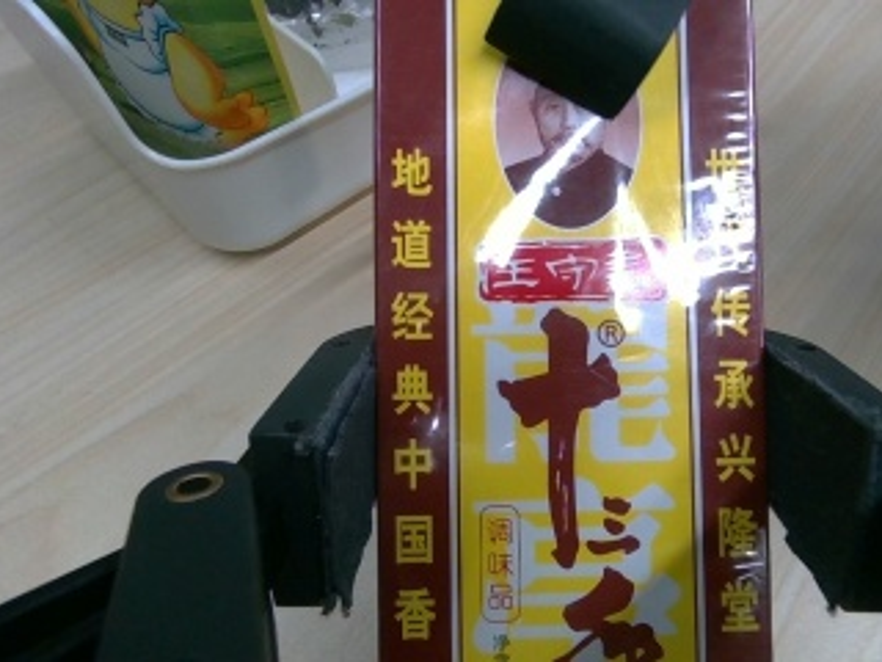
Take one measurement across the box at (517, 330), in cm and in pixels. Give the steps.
True size ≈ 5.2 cm
Edges: (379, 332), (762, 329)
Apparent size = sqrt((762 - 379)^2 + (332 - 329)^2) = 383 px
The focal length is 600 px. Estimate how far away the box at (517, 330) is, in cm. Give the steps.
Depth = focal length * true size / apparent size = 600 * 5.2 / 383 = 8.1 cm
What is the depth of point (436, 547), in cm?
7.8
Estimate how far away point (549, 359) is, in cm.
8.0
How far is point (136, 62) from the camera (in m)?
0.166
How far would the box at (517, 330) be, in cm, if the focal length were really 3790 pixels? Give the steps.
Depth = focal length * true size / apparent size = 3790 * 5.2 / 383 = 51.5 cm
